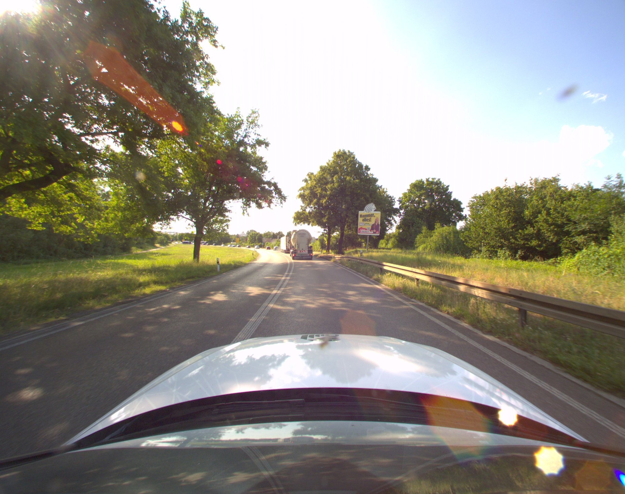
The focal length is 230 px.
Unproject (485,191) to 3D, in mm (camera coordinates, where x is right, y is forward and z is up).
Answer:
(15951, 22166, 5041)

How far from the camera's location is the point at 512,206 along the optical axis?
17150 millimetres

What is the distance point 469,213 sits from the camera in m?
21.2

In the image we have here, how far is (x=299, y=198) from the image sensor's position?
33611 mm

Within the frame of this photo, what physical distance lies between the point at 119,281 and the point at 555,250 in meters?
24.0

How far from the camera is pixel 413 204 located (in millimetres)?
51312

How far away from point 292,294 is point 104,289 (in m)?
7.05

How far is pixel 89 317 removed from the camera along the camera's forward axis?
544cm

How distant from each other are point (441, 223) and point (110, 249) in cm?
6594

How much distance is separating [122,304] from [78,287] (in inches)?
151

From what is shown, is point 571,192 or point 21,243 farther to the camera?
point 21,243

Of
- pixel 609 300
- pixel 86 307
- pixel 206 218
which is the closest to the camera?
pixel 609 300

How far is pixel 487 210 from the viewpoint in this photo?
1956 centimetres

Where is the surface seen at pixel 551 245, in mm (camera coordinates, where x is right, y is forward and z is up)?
(18403, 18340, -23)

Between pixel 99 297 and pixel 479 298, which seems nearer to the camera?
pixel 479 298

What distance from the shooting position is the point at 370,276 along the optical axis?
1149 cm

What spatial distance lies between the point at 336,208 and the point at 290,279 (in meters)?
19.7

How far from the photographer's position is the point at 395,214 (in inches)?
2196

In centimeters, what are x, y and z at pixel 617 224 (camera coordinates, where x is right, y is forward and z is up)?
(1487, 1156, 103)

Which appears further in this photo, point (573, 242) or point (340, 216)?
point (340, 216)

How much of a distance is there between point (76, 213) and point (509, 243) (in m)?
30.1

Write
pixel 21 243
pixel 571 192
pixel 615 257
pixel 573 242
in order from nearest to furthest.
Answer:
pixel 615 257, pixel 573 242, pixel 571 192, pixel 21 243

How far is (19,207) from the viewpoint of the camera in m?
13.6
